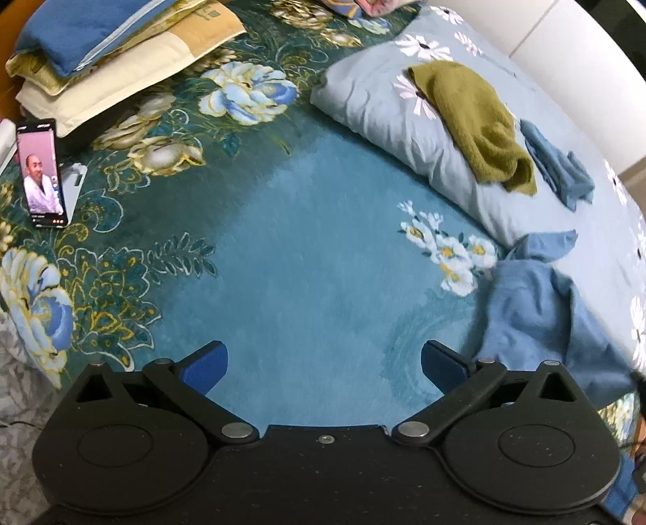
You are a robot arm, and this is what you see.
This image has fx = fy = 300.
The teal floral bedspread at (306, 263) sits 16.6 in from the camera.
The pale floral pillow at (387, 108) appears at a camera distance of 18.8 in.
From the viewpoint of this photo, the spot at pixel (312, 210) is 17.9 in away.
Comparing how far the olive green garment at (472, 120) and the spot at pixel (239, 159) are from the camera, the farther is the olive green garment at (472, 120).
